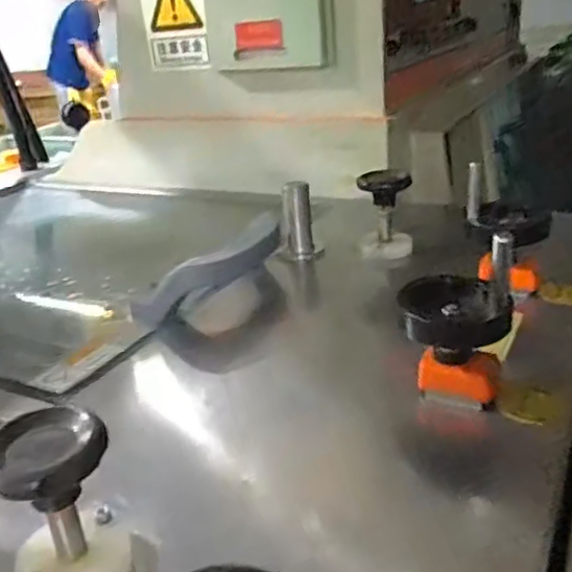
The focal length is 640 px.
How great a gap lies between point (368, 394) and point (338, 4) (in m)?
0.645

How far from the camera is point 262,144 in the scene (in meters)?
1.243

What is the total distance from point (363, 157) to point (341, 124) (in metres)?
0.070

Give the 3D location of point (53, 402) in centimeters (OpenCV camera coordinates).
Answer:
(-23.2, 11.6, 63.5)

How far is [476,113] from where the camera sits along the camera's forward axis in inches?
58.87

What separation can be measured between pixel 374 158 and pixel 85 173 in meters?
0.695

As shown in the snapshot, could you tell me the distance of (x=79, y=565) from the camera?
42.0cm

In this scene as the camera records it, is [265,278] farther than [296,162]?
No

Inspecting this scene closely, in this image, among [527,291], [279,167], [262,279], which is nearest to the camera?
[527,291]

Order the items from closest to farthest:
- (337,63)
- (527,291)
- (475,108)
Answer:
(527,291) → (337,63) → (475,108)

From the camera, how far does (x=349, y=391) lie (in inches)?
35.89

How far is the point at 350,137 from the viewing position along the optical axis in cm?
115.6

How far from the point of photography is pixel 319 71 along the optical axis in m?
1.133

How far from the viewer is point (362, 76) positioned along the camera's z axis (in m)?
1.109

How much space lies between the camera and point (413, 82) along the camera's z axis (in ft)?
3.833

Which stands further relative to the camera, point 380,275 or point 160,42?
point 160,42

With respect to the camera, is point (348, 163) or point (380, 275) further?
point (348, 163)

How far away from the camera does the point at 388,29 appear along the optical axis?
1.138 meters

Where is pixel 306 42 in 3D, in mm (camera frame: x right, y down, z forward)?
(35, -424, 1120)

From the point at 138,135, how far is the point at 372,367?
0.771 m

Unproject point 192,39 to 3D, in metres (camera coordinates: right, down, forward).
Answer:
(-0.180, -0.476, 1.238)

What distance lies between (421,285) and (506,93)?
1.634 meters

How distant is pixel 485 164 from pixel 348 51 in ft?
2.003
